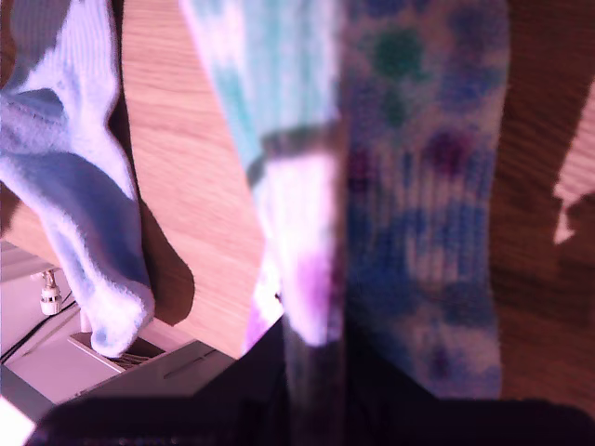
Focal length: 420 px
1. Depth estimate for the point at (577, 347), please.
about 11.9 cm
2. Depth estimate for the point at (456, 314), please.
about 12.4 cm
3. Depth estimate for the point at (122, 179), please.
about 19.8 cm
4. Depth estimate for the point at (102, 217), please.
about 19.3 cm
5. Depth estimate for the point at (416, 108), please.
about 11.9 cm
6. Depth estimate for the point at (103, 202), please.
about 19.8 cm
